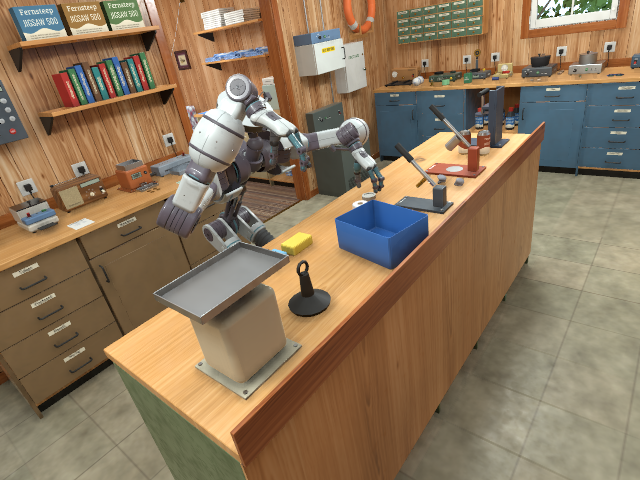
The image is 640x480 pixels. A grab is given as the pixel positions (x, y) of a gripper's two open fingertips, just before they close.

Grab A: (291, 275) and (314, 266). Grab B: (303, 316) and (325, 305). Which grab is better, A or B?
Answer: A

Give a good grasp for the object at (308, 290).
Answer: [[289, 275], [312, 271]]

